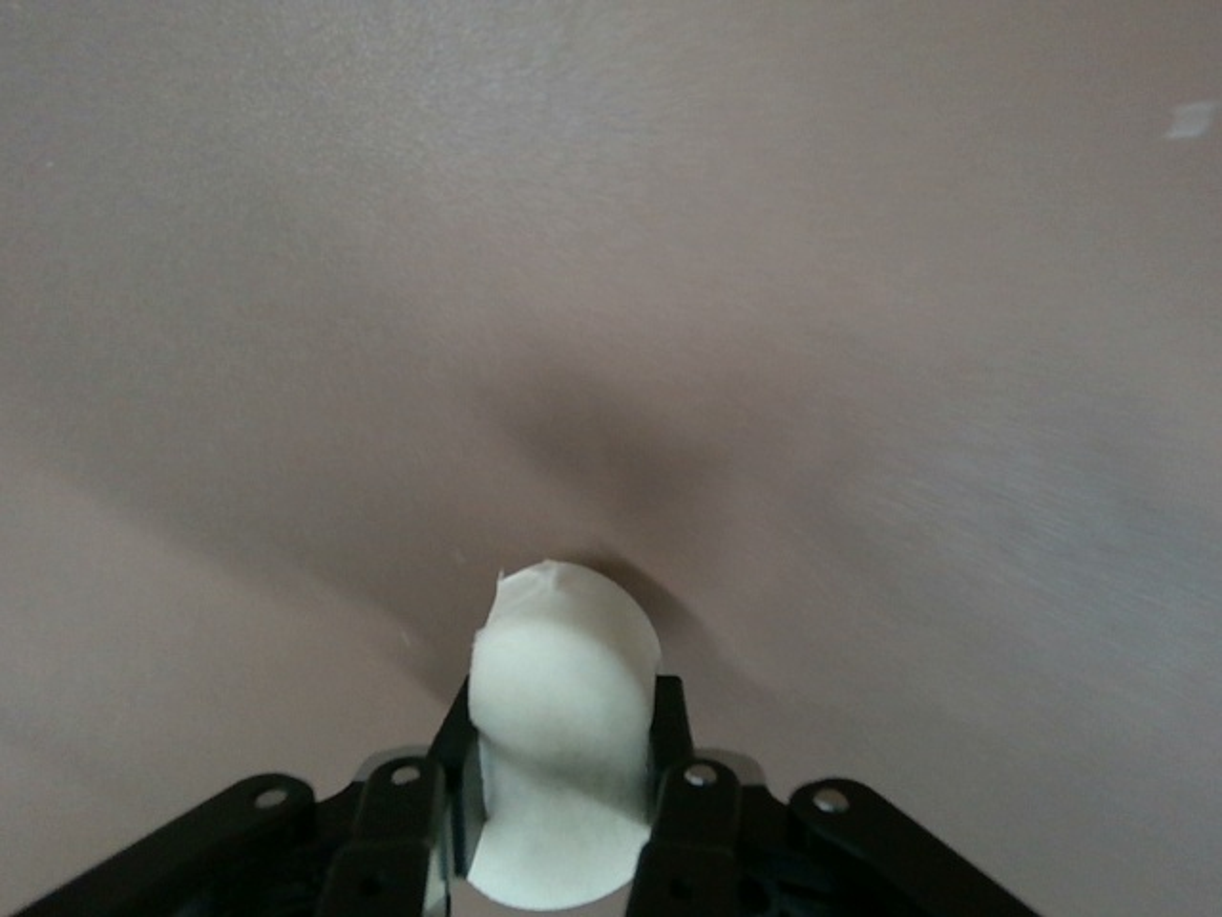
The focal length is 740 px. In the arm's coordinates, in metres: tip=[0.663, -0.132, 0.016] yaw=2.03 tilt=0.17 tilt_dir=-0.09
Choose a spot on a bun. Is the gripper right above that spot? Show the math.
Bun: at (564, 709)
Spot straight below the gripper: (570, 746)
Error right in the image ≈ 0.003 m
Error up in the image ≈ 0.025 m
Image right, in the arm's axes = (cos(yaw), sin(yaw)) = (cos(2.03), sin(2.03)) = (-0.443, 0.896)
Image up, in the arm's axes = (-sin(yaw), cos(yaw)) = (-0.896, -0.443)
Move = error right × image right + error up × image up = 0.003 × (-0.443, 0.896) + 0.025 × (-0.896, -0.443) = (-0.024, -0.008) m
New position = tip + move = (0.663, -0.132) + (-0.024, -0.008) = (0.639, -0.140) m
Distance to move = √((-0.024)² + (-0.008)²) = 0.025 m
Lined up (within 0.02 m)? 0.025 ≥ 0.02, so no
